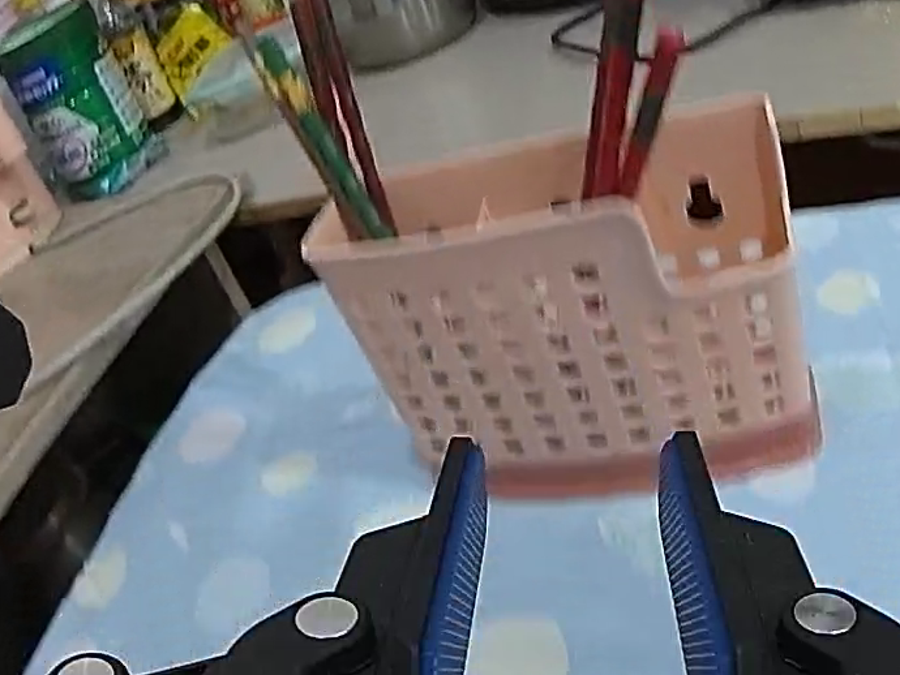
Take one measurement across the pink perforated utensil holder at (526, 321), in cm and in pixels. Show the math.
Actual size ≈ 15.7 cm
Edges: (530, 142), (597, 493)
Apparent size = √((597 - 530)² + (493 - 142)²) = 357 px
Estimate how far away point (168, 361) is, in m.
0.658
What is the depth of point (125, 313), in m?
0.480
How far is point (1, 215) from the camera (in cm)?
62.2
